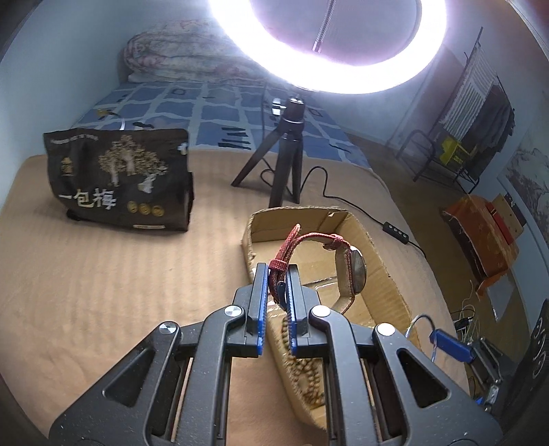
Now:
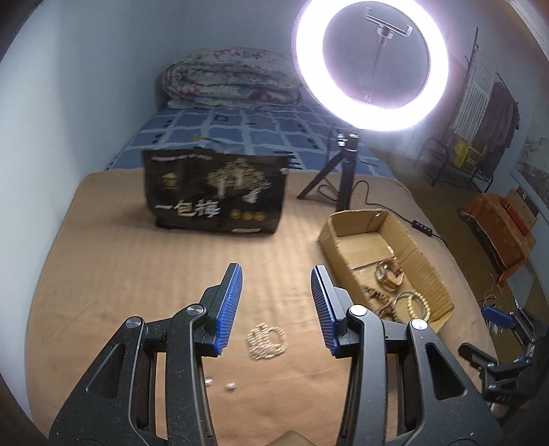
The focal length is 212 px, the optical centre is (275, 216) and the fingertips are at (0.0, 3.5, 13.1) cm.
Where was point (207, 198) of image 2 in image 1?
[102, 186]
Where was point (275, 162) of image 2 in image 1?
[170, 138]
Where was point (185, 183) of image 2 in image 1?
[80, 169]
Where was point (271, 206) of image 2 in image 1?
[171, 196]
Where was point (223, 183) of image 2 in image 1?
[114, 168]
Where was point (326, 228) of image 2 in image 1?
[247, 230]
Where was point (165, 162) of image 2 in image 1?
[62, 145]
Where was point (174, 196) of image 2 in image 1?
[72, 184]
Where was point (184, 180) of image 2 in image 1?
[79, 166]
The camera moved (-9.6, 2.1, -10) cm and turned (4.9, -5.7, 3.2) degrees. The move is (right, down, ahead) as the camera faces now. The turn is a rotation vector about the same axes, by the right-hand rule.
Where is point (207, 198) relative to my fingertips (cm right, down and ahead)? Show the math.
In image 1: (102, 186)
Lens distortion: too large to triangulate
Depth by eye ≈ 33.0 cm
Right of the camera ≈ -11.0 cm
Down from the camera ≈ -3.0 cm
Offset = (right, down, depth) - fingertips = (-11.0, -3.0, 33.0) - (0.0, 3.5, 13.1) = (-11.0, -6.5, 19.9) cm
Between the fingers? no
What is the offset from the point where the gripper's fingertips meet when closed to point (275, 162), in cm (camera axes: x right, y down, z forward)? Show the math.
In image 1: (170, 138)
Lens distortion: too large to triangulate
Depth by eye ≈ 31.1 cm
Right of the camera ≈ 0.0 cm
Down from the camera ≈ -8.1 cm
Offset = (right, down, depth) - fingertips = (0.0, -8.1, 31.1) - (0.0, 3.5, 13.1) = (0.0, -11.6, 18.0) cm
Between the fingers? no
